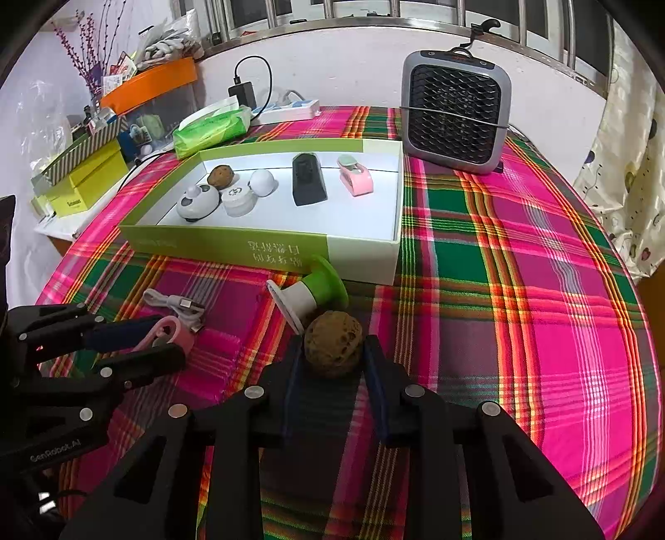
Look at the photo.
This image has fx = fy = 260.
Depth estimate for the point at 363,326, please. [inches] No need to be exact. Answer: 5 inches
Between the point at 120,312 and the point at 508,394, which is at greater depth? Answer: the point at 120,312
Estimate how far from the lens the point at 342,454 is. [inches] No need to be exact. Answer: 4 inches
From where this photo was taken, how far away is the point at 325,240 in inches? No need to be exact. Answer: 5 inches
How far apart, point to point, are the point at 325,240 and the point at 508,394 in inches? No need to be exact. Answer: 5 inches
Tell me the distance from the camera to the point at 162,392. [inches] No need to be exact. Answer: 5 inches
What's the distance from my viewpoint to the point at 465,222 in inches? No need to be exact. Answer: 7 inches
